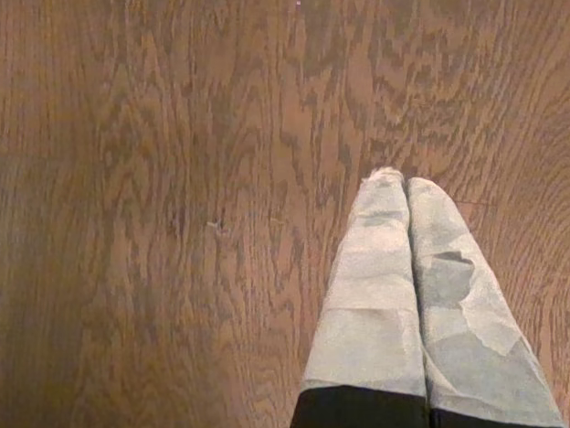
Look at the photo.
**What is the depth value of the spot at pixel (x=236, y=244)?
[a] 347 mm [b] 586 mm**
b

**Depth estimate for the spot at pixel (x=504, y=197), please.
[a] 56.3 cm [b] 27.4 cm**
a

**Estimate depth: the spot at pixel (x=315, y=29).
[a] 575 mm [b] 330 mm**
a

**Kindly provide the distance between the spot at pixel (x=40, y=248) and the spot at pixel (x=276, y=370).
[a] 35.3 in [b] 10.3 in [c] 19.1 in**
b

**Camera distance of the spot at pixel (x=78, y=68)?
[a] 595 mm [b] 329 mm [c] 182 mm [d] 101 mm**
a

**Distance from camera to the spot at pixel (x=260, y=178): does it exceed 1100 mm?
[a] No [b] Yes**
a

